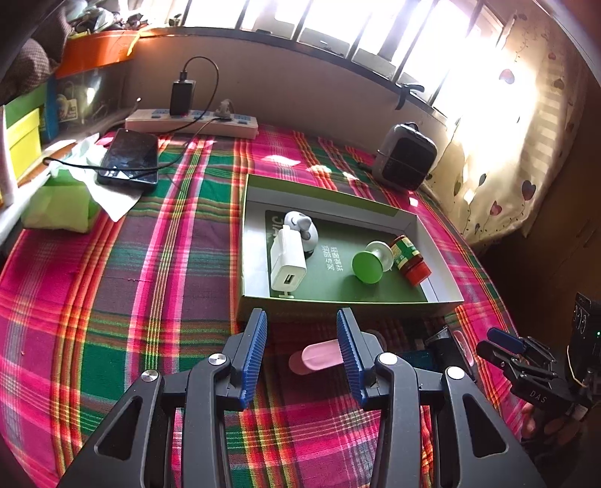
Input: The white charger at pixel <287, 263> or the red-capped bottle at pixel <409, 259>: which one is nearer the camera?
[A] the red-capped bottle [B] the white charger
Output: B
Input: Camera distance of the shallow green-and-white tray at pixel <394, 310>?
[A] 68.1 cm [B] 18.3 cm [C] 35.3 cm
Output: B
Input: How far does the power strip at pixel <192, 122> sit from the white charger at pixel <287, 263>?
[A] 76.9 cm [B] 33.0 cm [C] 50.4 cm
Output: B
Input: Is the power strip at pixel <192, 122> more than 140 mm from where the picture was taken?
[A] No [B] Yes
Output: B
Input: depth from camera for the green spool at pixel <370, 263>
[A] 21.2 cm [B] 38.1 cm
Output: A
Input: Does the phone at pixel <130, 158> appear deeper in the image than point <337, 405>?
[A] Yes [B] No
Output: A
